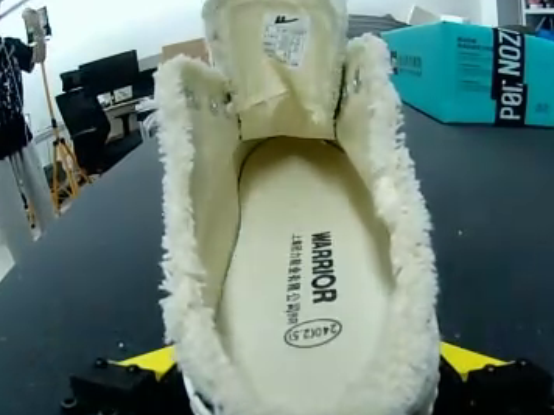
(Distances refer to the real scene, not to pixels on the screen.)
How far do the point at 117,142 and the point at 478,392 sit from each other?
2.725m

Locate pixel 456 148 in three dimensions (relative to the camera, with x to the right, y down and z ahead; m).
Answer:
(0.187, -0.064, 0.302)

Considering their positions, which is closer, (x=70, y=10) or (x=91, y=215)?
(x=91, y=215)

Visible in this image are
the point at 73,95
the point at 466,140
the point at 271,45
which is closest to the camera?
the point at 271,45

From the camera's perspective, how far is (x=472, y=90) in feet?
1.215

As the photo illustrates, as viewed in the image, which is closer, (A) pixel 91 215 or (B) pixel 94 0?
(A) pixel 91 215

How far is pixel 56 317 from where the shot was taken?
14.5 cm

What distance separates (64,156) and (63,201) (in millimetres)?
496

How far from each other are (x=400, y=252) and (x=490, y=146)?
1.035 feet

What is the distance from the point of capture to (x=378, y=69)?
0.104m

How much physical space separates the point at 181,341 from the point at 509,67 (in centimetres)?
50.1

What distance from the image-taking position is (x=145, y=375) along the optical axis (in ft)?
0.231

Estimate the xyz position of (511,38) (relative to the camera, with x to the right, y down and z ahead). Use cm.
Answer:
(31.9, -24.5, 32.5)

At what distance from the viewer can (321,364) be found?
0.076 meters

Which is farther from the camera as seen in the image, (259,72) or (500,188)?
(500,188)

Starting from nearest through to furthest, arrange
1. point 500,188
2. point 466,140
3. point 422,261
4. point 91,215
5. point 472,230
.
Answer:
point 422,261 < point 472,230 < point 500,188 < point 91,215 < point 466,140

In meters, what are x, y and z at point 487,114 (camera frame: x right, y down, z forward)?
(0.296, -0.138, 0.382)

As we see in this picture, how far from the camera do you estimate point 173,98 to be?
0.320 feet

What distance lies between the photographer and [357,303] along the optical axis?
0.092 meters

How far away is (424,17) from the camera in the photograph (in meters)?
2.502

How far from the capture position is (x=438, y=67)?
0.384 metres

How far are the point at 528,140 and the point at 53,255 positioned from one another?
1.701 feet

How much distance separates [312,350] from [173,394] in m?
0.042
